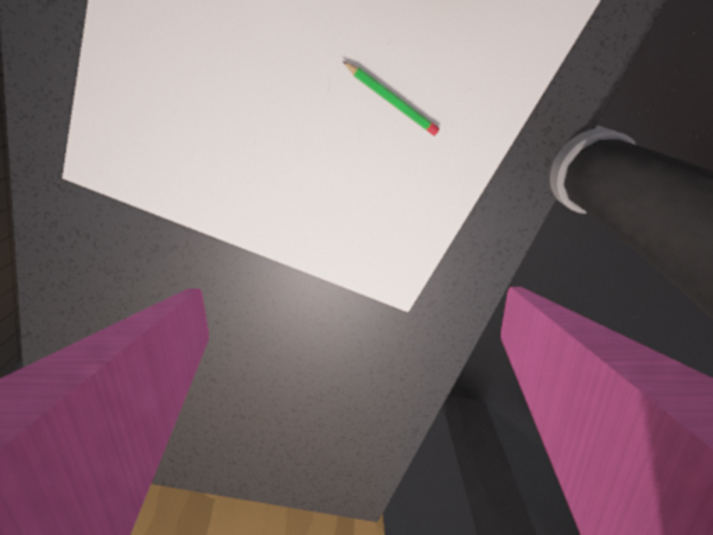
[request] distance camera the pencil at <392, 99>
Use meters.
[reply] 0.425 meters
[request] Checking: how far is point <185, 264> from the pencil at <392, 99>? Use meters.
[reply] 0.312 meters
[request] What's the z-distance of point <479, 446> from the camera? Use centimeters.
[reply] 146.5 centimeters
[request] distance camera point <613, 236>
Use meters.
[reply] 1.358 meters
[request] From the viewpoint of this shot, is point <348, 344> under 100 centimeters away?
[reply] Yes
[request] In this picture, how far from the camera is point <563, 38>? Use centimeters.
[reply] 41.1 centimeters
